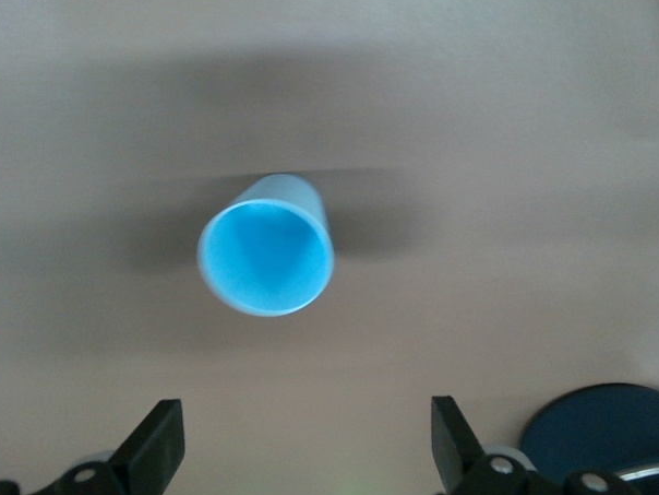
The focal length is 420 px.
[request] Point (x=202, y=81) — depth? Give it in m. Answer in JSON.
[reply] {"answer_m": 0.279}
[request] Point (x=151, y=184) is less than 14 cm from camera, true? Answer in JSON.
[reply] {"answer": false}
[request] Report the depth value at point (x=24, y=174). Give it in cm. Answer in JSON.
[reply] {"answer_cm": 31.4}
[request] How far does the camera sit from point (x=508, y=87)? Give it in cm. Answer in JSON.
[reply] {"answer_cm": 27.3}
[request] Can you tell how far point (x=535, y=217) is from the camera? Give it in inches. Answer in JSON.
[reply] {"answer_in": 12.4}
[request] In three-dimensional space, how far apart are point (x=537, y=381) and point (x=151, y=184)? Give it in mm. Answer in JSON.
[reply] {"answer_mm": 377}
